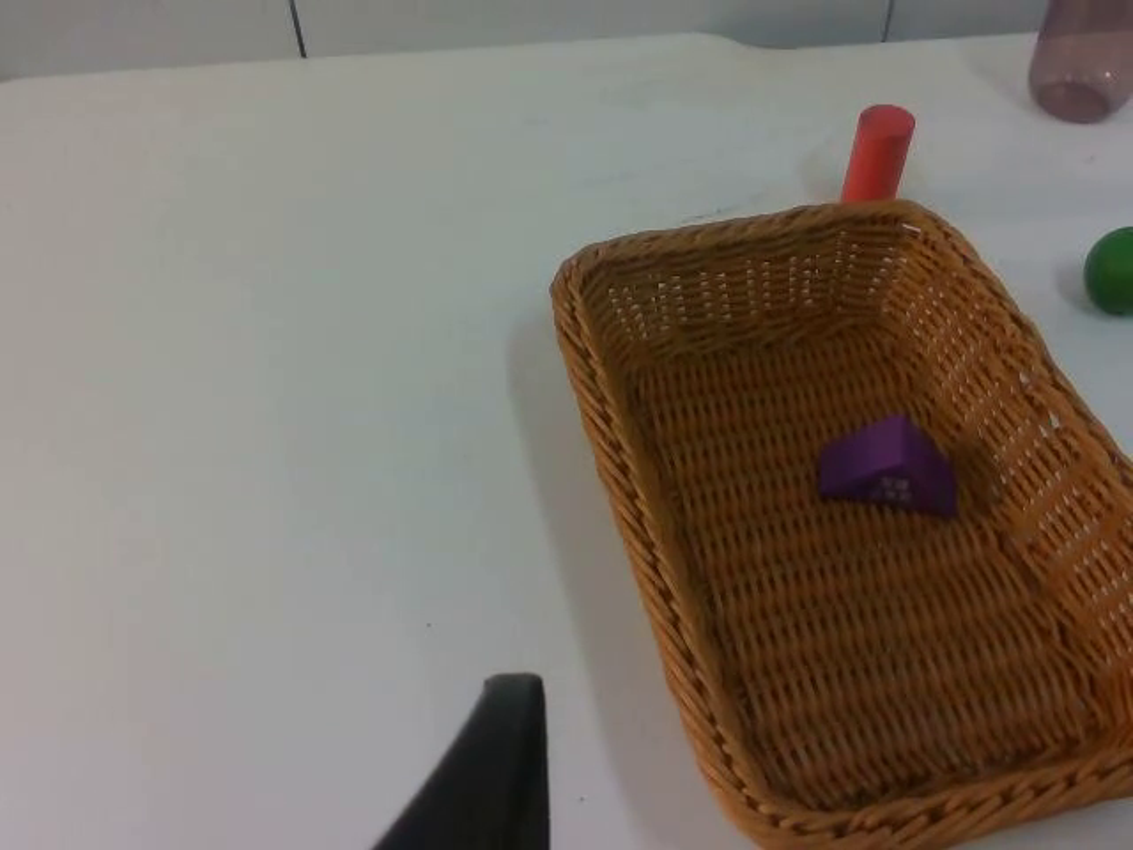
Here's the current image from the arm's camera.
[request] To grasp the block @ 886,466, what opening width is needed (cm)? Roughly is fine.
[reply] 4
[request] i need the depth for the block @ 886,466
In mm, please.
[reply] 474
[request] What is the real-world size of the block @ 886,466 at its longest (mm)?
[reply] 58
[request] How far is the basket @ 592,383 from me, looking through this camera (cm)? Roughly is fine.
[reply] 47
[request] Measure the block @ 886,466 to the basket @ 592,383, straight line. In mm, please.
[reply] 133
